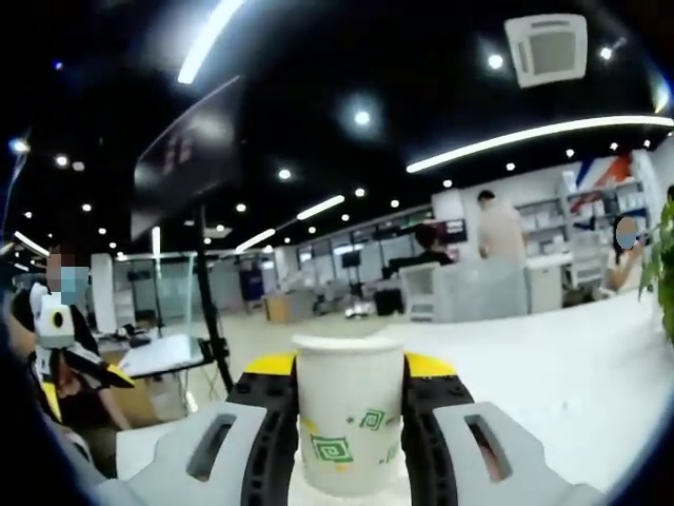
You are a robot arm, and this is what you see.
Between the white paper cup at <348, 428> and the black pole at <211, 316>, how far is it in centimetres? No need to be exact.
Answer: About 65 cm
The surface at <496, 242> is how far from the surface at <203, 109> in centimetres? No need to be exact.
Answer: About 232 cm
Range to the white paper cup at <348, 428> in centimetres? No need to be exact.
Answer: About 8 cm
Give me the range from the camera to the surface at <448, 114>. (in centimetres) No need to be exact.
Answer: About 230 cm
Estimate the camera's range to the black pole at <211, 316>. (in centimetres) No need to be exact.
Answer: About 57 cm
Do you think the surface at <203, 109> or the surface at <416, 297> is closer to the camera?
Answer: The surface at <203, 109>
Depth check: is the surface at <496, 242> in front of the surface at <162, 181> from the camera's point of view? Reply YES or NO.
Answer: NO
Answer this for the image: the surface at <361, 355> closer to the camera than the surface at <375, 316>? Reply YES or NO.
Answer: YES
